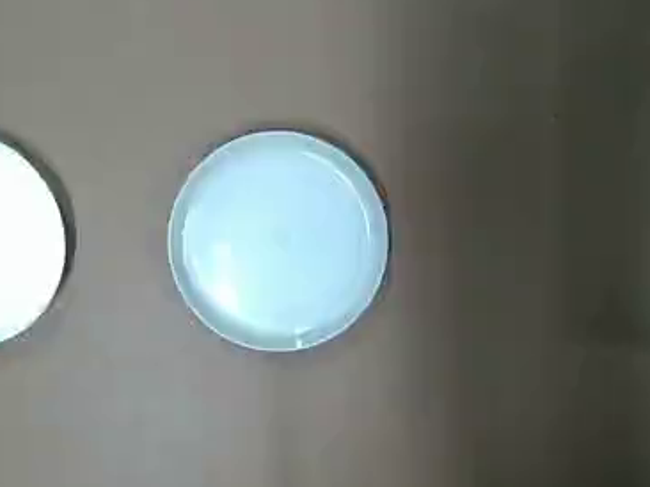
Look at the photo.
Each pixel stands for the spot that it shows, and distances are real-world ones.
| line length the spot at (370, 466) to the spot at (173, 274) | 0.249 m |
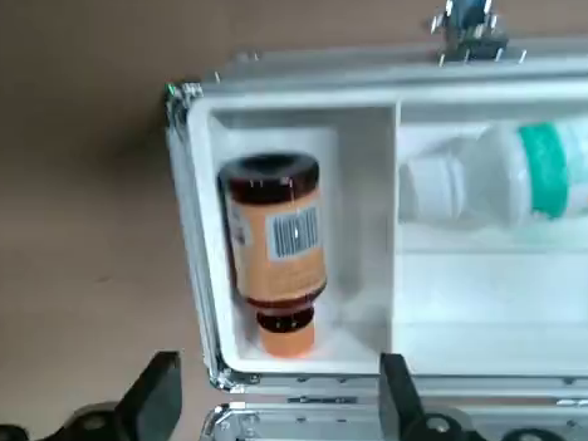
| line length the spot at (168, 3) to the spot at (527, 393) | 0.300 m |
